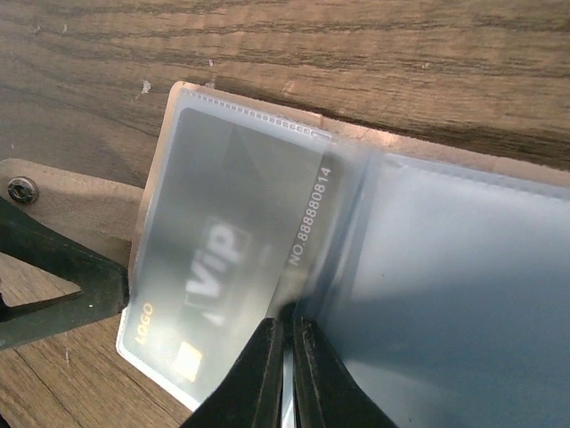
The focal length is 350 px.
Is pixel x=215, y=102 in excess of 5.6 cm from the lens? (yes/no)
=> yes
Distance of pixel x=294, y=230 from the lens in cm? Leave out the unit.
=> 9.0
is pixel x=88, y=306 more distant from the lens than pixel x=431, y=24
(yes/no)
=> yes
Depth of pixel x=297, y=51 from the viewer in cm? Leave out the unit.
=> 10.0
Work out how far pixel x=207, y=247 is from pixel x=88, y=306. (Unit: cm) Leave out the unit.
=> 4.9
